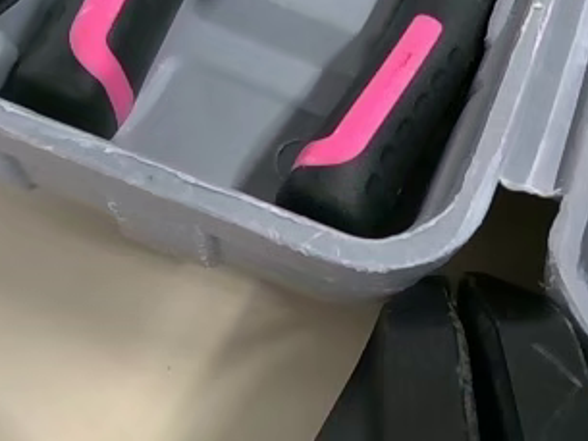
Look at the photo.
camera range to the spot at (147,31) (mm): 99
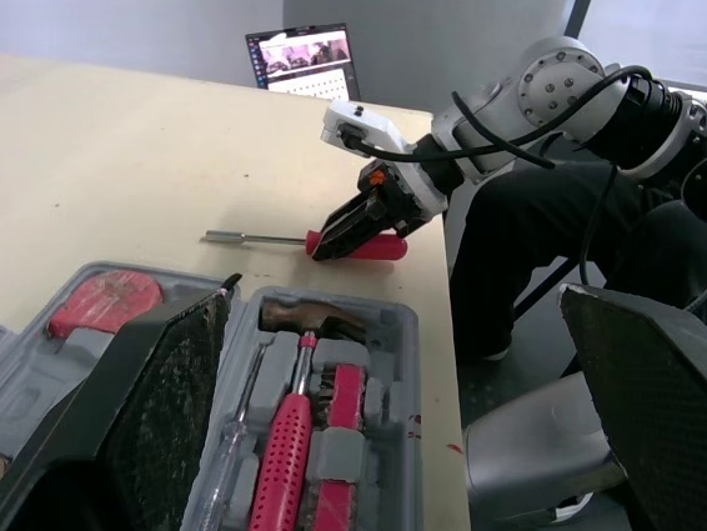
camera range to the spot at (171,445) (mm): 72
